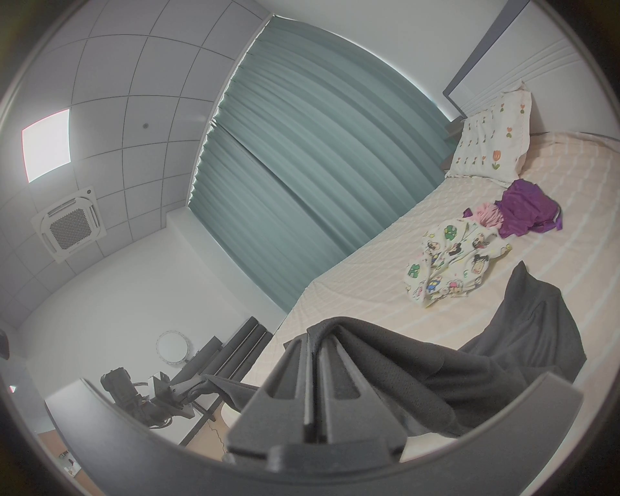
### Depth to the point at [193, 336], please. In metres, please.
I'd say 2.039 m.

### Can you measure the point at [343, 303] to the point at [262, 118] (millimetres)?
The distance is about 1989 mm.

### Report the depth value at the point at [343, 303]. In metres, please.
Looks like 0.831 m.

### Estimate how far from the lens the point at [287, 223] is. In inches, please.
79.7 in.

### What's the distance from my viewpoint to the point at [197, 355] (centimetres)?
About 173.0 cm from the camera.

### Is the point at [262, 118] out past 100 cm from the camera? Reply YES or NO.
YES

